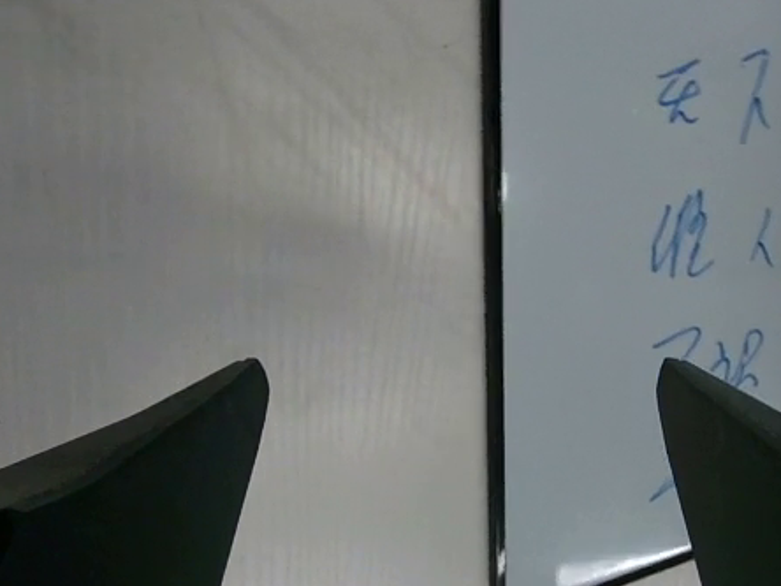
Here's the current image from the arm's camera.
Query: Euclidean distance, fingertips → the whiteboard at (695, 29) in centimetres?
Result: 19.3 centimetres
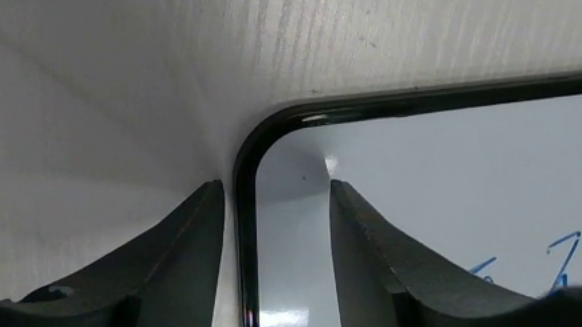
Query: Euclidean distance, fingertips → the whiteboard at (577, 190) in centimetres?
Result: 11.8 centimetres
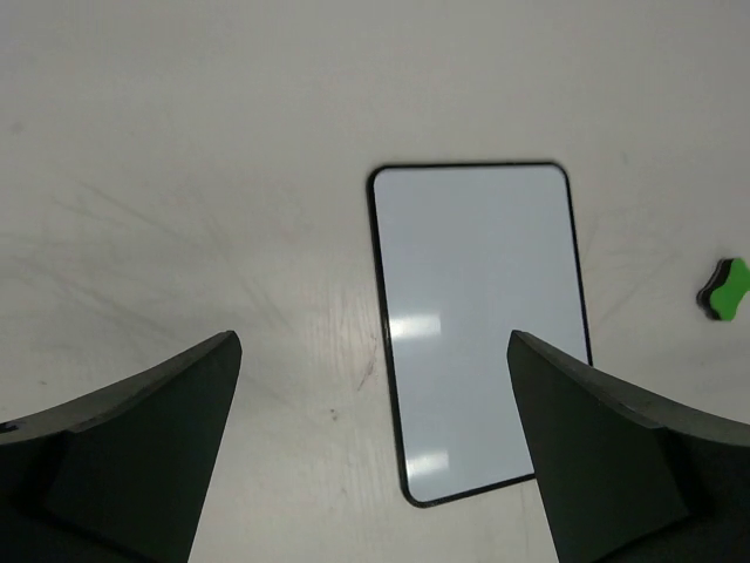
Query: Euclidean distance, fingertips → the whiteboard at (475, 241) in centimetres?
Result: 29.3 centimetres
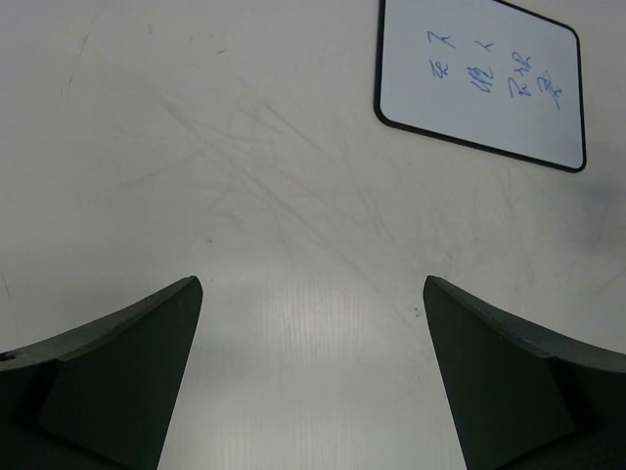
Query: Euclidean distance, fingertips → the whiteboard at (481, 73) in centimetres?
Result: 42.7 centimetres
